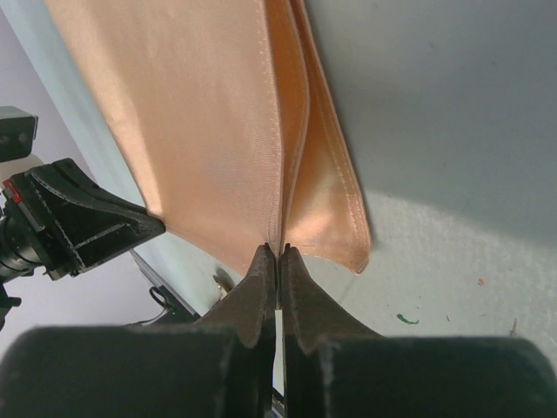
[request] which one is more distant the spot at <323, 169> or the spot at <358, 275>
[reply] the spot at <358, 275>
[request] Give the depth of the spot at <31, 206> relative to the camera. No need to be exact.
[reply] about 32 cm
[request] Looking at this photo, is the spot at <374, 243> farther from the camera than the spot at <446, 217>?
[reply] yes
[request] Give me the depth of the spot at <160, 246>. No need to be exact.
[reply] about 56 cm
[request] Say the depth of the spot at <17, 192>. No need to be exact.
[reply] about 31 cm
[request] Estimate the distance that separates the spot at <160, 246> and the spot at <31, 206>. No need to be exact.
[reply] about 26 cm
